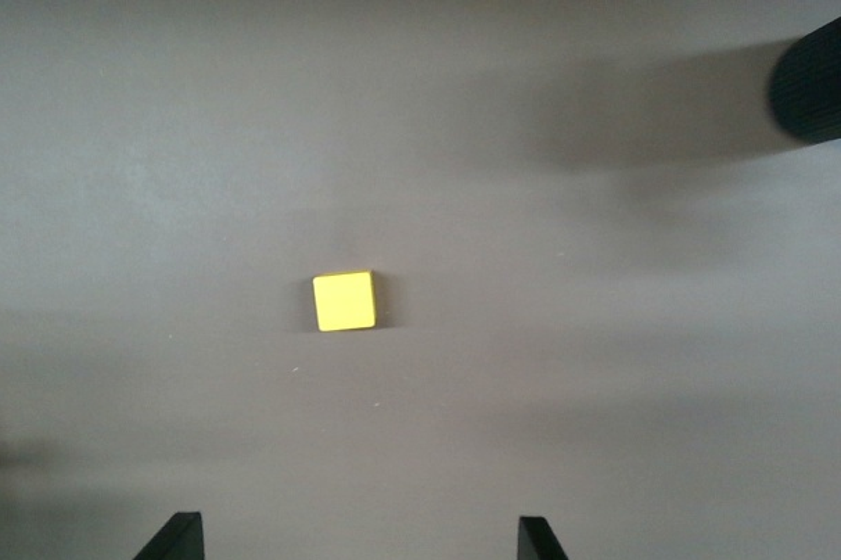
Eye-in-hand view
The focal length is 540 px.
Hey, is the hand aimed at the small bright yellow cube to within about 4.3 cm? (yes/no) no
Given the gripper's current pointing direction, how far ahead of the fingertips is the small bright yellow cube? roughly 32.8 cm
